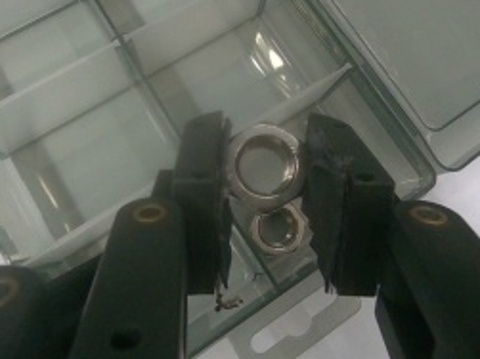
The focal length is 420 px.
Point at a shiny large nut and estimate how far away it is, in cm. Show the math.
Position in the image: (264, 136)
Opposite edges: (265, 125), (265, 212)
Apparent span = 212 - 125 = 87 px
Actual span ~ 1.9 cm
Distance from the camera = focal length * actual span / apparent span = 420 * 1.9 / 87 = 9.2 cm
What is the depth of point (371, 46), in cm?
18.9
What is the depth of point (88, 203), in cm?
16.7
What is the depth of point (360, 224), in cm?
7.4
